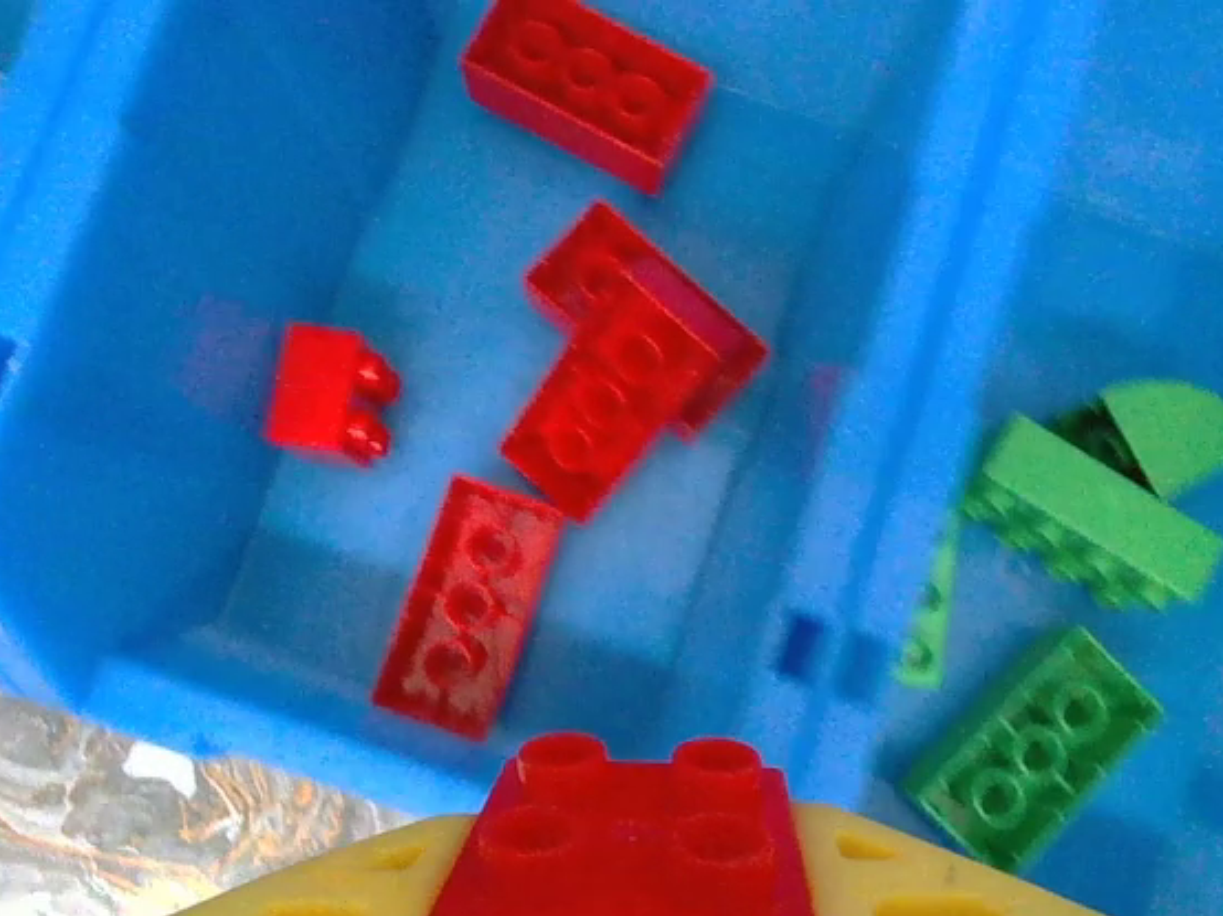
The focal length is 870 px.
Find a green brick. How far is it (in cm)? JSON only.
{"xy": [1012, 773], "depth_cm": 22.7}
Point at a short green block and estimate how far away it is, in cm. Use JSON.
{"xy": [923, 656], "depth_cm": 22.8}
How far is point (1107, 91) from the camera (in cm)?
21.2
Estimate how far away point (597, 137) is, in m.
0.239
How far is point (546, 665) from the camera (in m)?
0.245
